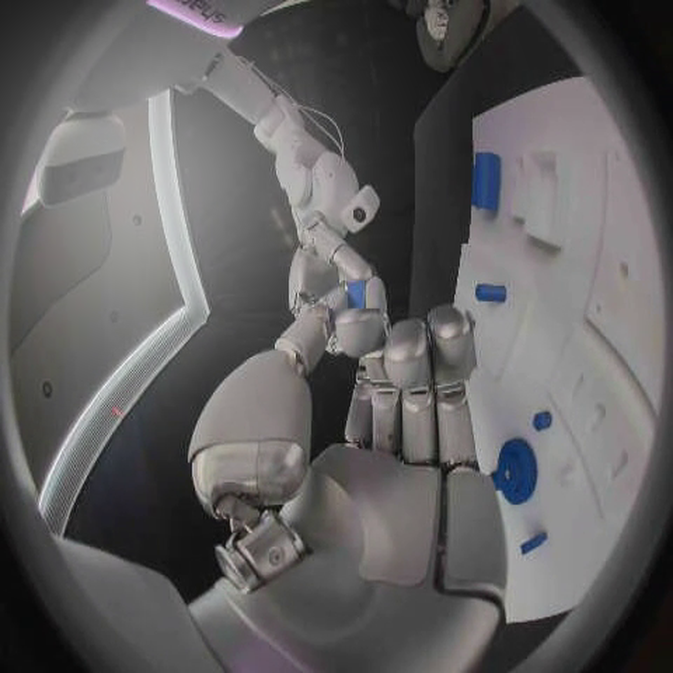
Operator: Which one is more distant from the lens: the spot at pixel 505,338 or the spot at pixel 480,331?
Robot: The spot at pixel 480,331, I'd say.
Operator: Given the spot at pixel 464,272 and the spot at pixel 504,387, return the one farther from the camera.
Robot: My answer is the spot at pixel 464,272.
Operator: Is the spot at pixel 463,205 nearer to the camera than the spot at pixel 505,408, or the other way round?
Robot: The nearer one is the spot at pixel 505,408.
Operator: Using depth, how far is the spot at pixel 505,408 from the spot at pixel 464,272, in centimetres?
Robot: Close to 18.5 centimetres.
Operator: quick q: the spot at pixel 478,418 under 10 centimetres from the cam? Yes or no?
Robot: No.
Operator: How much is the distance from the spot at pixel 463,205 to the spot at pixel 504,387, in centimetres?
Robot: Looks like 26.3 centimetres.
